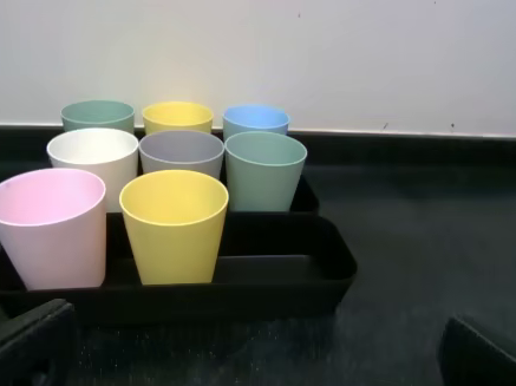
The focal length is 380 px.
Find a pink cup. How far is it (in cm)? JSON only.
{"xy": [50, 228], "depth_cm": 23.5}
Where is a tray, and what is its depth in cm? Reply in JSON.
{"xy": [324, 266], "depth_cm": 34.1}
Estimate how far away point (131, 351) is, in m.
0.26
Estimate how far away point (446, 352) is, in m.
0.09
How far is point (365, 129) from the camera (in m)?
0.53
